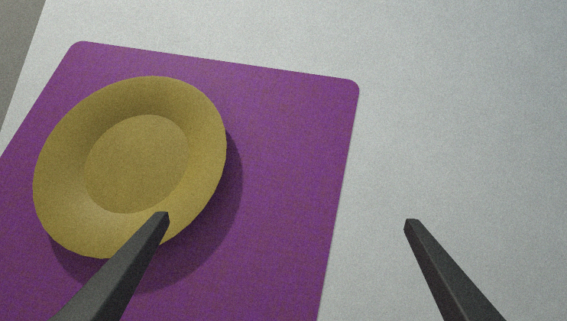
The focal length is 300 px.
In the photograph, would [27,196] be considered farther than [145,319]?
Yes

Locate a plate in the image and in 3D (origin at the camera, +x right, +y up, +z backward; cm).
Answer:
[128, 163], at (-13.9, -0.3, -27.7)

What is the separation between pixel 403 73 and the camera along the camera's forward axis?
293 mm

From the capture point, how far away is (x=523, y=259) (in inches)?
8.65

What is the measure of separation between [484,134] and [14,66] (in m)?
0.955

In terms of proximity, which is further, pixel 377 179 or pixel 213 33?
pixel 213 33

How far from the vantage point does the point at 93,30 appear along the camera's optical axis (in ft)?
1.165

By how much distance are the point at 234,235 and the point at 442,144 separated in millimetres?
191

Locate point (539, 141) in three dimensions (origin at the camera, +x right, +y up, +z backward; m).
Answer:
(0.217, 0.016, -0.254)

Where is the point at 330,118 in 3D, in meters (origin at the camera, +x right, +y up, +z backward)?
(0.043, 0.038, -0.280)

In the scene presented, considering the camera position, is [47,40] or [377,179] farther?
[47,40]

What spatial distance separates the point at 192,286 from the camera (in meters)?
0.234

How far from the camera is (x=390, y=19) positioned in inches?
12.63

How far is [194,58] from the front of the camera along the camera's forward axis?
12.76 inches

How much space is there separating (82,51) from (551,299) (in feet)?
1.584

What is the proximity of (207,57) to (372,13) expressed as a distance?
0.182 meters

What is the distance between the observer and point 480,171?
9.78 inches

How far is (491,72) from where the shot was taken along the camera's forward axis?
0.284 metres
